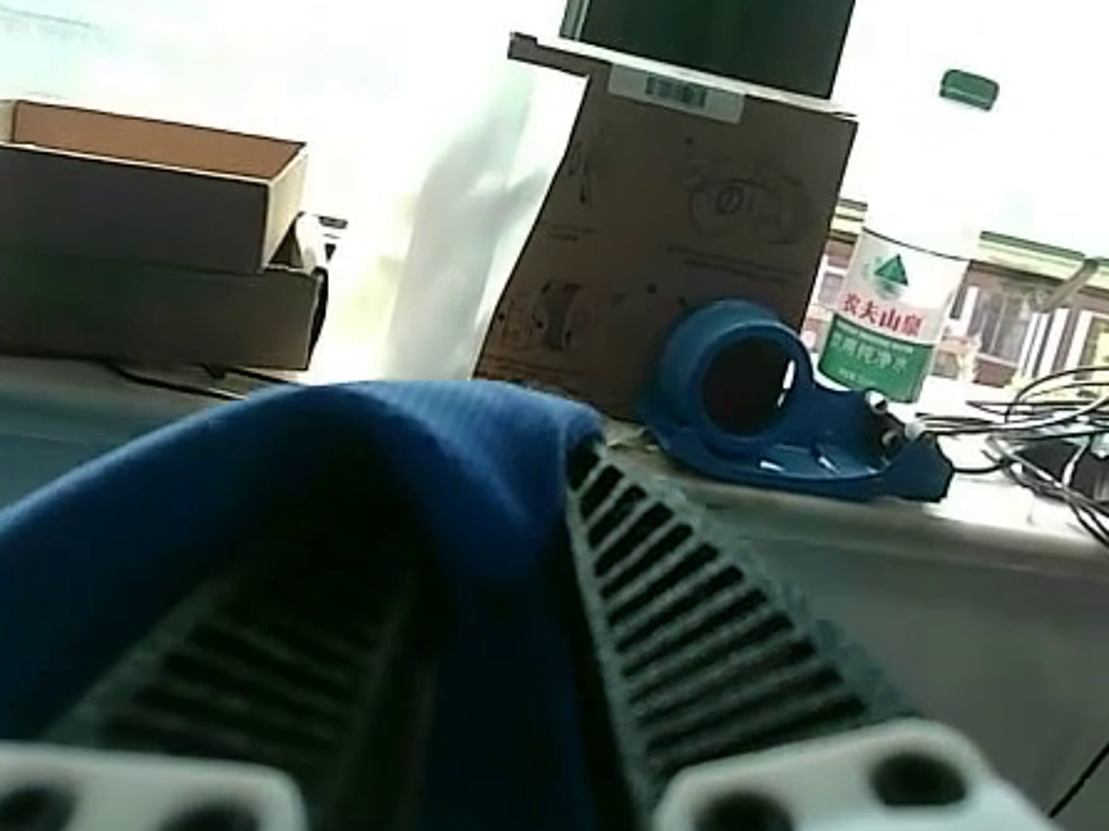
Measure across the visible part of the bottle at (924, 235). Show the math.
Physical size ≈ 5.8 cm
Edge pixels: (866, 220), (975, 248)
Size in the image = √((975 − 866)² + (248 − 220)²) = 113 px
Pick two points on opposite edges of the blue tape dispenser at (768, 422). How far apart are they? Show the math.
Physical size ≈ 11.9 cm
Edge pixels: (667, 342), (866, 499)
Size in the image = √((866 − 667)² + (499 − 342)²) = 253 px
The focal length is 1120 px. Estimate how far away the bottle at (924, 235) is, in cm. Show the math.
Depth = focal length × physical size ÷ size in the image = 1120 × 5.8 ÷ 113 = 57.5 cm
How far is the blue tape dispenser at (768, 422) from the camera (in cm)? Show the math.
Depth = focal length × physical size ÷ size in the image = 1120 × 11.9 ÷ 253 = 52.7 cm
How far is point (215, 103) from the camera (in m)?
1.057
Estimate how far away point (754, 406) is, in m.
0.557
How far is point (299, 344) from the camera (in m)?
0.558
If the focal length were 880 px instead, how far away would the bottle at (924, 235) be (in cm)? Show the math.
Depth = focal length × physical size ÷ size in the image = 880 × 5.8 ÷ 113 = 45.2 cm
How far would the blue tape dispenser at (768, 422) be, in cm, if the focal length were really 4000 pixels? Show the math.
Depth = focal length × physical size ÷ size in the image = 4000 × 11.9 ÷ 253 = 188.1 cm
